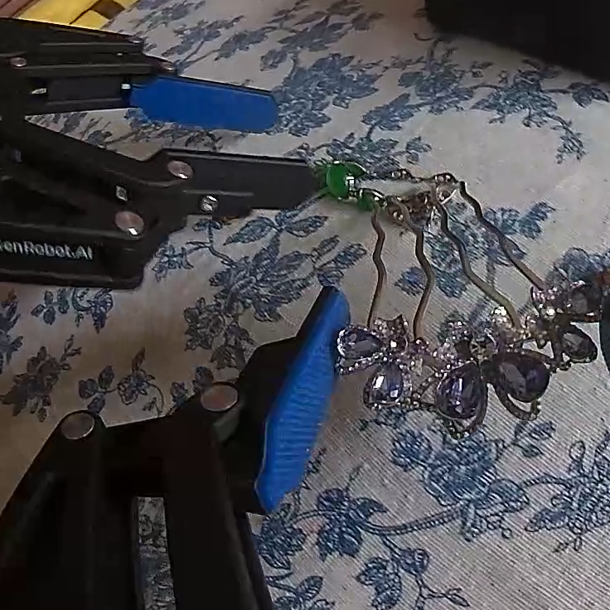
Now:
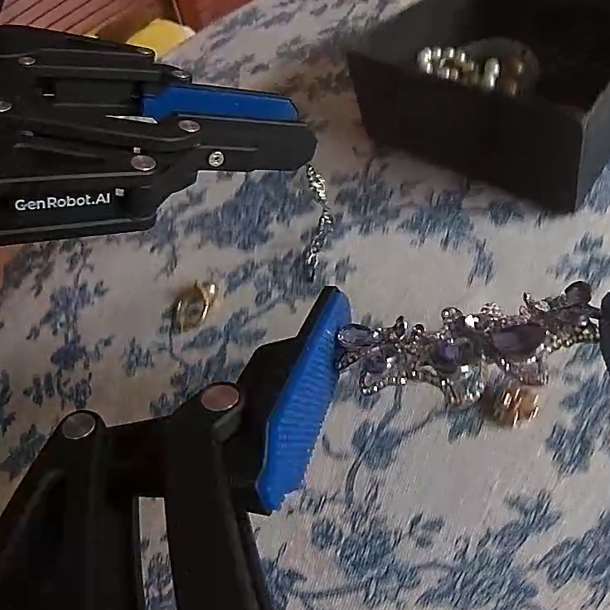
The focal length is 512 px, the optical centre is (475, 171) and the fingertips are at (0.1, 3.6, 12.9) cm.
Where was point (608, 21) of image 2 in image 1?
out of view
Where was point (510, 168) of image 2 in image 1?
[592, 46]
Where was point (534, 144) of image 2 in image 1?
out of view
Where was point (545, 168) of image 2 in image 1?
out of view
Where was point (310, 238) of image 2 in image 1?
[374, 119]
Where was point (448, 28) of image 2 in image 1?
out of view
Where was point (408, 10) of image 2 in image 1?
out of view
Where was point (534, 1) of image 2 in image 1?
out of view
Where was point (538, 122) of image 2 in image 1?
out of view
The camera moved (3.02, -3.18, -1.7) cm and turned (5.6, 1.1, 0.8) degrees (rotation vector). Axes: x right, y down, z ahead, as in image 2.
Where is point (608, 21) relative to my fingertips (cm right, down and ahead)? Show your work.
Same point in image 1: out of view, so can't triangulate
Depth by eye ≈ 28.5 cm
Right of the camera ≈ 7.9 cm
Down from the camera ≈ -8.8 cm
From the fingertips = (right, down, depth) − fingertips = (7.9, -8.8, 28.5) − (0.1, 3.6, 12.9) = (7.8, -12.4, 15.6) cm
Between the fingers? no
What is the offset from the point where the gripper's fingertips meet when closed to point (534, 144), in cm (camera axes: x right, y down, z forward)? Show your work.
Same point in image 1: out of view, so can't triangulate
Depth by eye ≈ 21.2 cm
Right of the camera = (x − centre x) × depth / focal length = (534 − 475) × 21.2 / 512 = 2.4 cm
Down from the camera = (y − centre y) × depth / focal length = (144 − 171) × 21.2 / 512 = -1.1 cm
From the fingertips = (right, down, depth) − fingertips = (2.4, -1.1, 21.2) − (0.1, 3.6, 12.9) = (2.3, -4.7, 8.3) cm
Between the fingers? no
